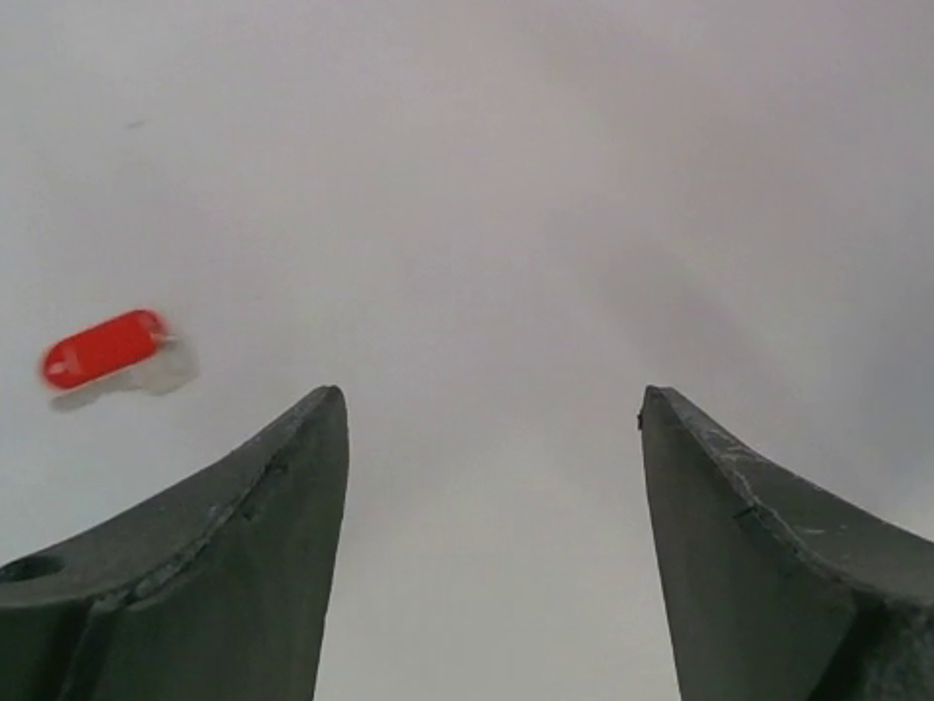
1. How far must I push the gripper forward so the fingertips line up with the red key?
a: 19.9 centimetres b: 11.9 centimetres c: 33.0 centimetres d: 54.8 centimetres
b
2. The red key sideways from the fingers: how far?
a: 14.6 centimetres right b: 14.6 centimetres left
b
